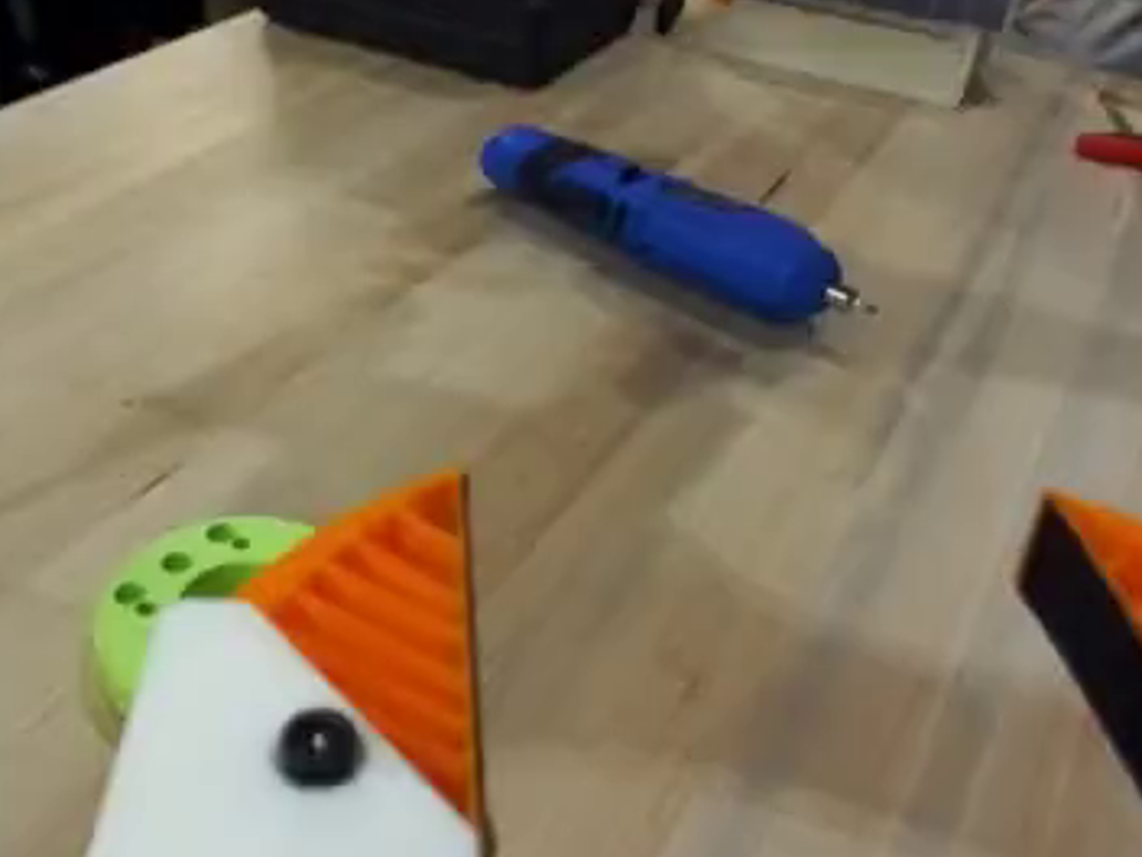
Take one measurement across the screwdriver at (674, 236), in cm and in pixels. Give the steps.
Real span ~ 4.4 cm
Endpoints: (658, 274), (696, 188)
Apparent span = sqrt((696 - 658)**2 + (274 - 188)**2) = 94 px
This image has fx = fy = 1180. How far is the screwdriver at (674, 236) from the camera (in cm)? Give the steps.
Distance = focal length * real span / apparent span = 1180 * 4.4 / 94 = 55.2 cm
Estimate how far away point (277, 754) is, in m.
0.137
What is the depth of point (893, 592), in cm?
42.2
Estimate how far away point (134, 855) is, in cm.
12.6
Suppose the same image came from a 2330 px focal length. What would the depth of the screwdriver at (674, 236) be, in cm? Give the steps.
Distance = focal length * real span / apparent span = 2330 * 4.4 / 94 = 109.1 cm
